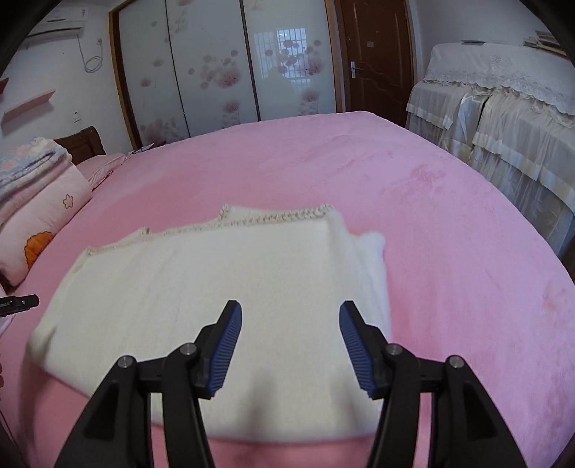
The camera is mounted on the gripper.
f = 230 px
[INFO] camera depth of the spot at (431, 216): 309 millimetres
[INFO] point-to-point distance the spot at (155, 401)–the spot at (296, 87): 2075 millimetres
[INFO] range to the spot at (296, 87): 1637 millimetres
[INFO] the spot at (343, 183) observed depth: 430 millimetres
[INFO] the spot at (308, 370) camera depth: 163 millimetres
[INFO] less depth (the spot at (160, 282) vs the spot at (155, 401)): the spot at (155, 401)
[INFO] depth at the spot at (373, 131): 762 millimetres
